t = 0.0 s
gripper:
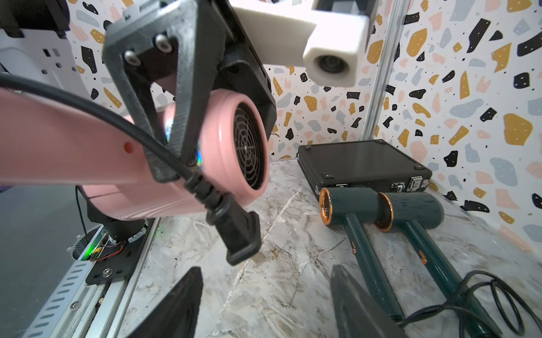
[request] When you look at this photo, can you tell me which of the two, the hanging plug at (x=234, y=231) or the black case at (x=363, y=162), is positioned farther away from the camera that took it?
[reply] the black case
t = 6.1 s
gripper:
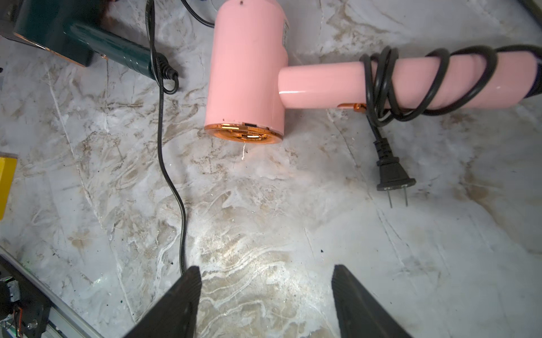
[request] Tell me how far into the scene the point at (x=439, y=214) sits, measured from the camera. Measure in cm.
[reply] roughly 16 centimetres
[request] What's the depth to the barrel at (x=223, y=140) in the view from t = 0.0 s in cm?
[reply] roughly 9 centimetres
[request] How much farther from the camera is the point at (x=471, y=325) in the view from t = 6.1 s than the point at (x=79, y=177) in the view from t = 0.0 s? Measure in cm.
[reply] 7 centimetres
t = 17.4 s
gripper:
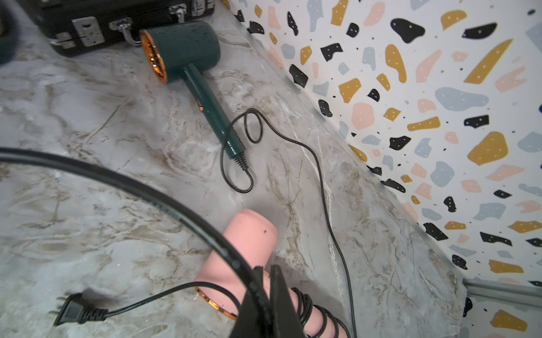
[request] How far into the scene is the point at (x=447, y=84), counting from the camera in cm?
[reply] roughly 31 centimetres
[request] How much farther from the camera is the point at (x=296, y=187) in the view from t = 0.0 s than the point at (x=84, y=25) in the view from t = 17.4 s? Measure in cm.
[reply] 26 centimetres
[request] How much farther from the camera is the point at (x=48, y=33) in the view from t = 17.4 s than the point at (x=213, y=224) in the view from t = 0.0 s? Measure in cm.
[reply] 17 centimetres
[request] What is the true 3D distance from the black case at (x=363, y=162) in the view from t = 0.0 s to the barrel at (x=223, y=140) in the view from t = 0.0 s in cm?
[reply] roughly 51 centimetres
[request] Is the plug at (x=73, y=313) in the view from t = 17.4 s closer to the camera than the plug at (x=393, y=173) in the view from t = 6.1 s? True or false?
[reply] false
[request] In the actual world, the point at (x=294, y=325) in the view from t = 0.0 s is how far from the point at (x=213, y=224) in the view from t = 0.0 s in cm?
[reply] roughly 27 centimetres
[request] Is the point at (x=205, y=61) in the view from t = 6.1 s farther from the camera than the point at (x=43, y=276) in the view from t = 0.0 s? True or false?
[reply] false
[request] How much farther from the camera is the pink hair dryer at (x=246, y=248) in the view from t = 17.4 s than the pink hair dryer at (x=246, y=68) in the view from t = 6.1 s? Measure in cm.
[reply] 9 centimetres
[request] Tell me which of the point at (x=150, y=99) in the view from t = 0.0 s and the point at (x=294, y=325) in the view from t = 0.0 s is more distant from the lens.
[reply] the point at (x=294, y=325) in the view from t = 0.0 s
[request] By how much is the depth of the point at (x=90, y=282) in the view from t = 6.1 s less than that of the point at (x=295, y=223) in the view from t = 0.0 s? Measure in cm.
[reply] 12 centimetres
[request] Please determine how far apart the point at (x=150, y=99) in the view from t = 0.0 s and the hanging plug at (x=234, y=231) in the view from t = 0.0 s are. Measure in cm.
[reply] roughly 8 centimetres
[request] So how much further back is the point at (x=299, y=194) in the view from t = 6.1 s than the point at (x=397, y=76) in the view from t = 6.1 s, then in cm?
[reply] roughly 7 centimetres
